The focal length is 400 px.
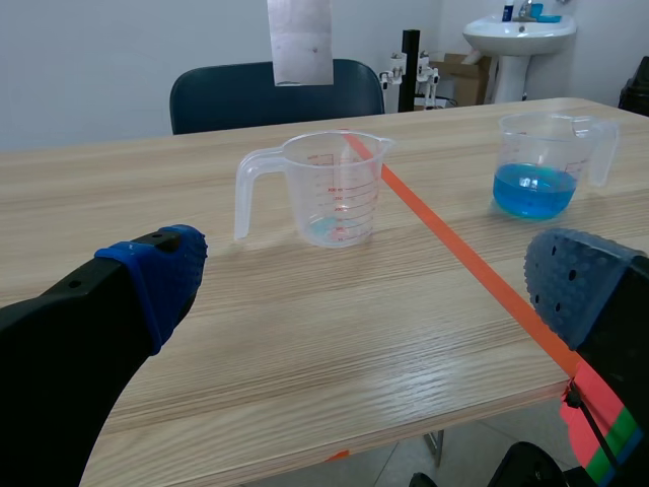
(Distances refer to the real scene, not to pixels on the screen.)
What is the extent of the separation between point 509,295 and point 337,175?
16.7cm

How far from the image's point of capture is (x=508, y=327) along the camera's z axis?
11.25 inches

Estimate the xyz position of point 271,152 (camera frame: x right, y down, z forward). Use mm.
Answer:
(-49, -85, 345)

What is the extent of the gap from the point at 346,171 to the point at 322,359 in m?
0.15

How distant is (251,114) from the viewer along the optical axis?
2.690 feet

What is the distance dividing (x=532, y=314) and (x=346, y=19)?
2.50m

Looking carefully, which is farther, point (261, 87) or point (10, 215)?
point (261, 87)

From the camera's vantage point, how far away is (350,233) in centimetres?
36.8

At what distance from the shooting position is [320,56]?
0.29 meters

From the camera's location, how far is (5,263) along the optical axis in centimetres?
37.1

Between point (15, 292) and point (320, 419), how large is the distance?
0.942ft

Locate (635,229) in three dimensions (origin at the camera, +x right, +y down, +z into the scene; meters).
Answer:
(0.305, -0.021, 0.392)

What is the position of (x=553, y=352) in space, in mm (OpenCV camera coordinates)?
(150, 68, 264)

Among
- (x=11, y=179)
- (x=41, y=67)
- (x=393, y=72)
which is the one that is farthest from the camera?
(x=393, y=72)

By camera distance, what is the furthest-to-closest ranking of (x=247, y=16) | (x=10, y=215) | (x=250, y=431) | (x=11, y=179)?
(x=247, y=16) > (x=11, y=179) > (x=10, y=215) > (x=250, y=431)

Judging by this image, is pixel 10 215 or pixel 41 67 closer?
pixel 10 215

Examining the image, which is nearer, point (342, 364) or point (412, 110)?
point (342, 364)

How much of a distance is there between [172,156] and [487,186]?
0.45 meters

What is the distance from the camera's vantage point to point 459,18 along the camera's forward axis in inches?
104.58

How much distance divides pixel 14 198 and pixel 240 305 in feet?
1.25

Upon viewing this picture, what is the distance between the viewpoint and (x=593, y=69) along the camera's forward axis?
237.4 cm

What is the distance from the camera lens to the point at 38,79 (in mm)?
1643

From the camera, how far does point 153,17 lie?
5.591ft
